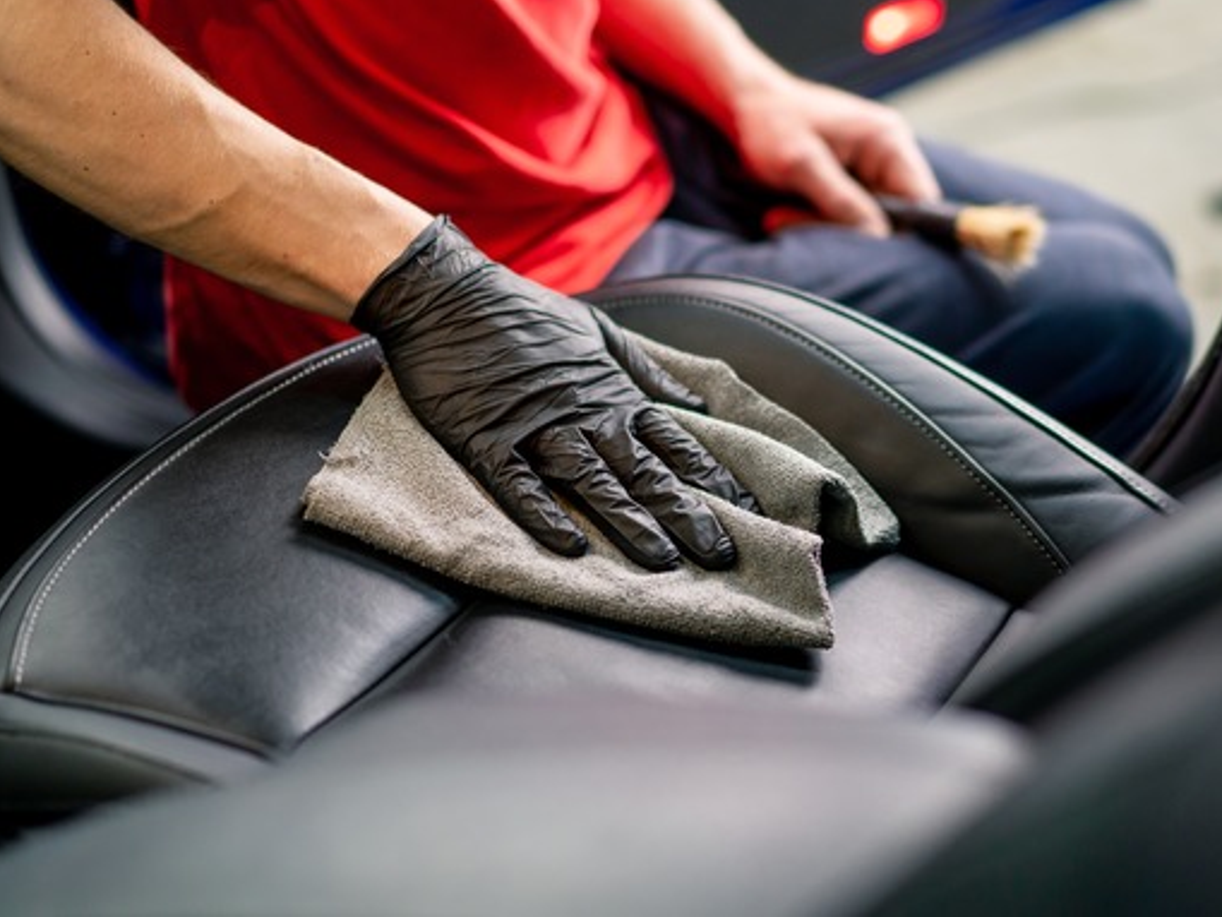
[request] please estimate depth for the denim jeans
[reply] ~1.51 m
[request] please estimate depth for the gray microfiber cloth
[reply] ~1.20 m
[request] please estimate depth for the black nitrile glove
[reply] ~1.28 m
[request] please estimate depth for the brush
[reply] ~1.51 m
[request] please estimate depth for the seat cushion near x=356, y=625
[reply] ~1.19 m
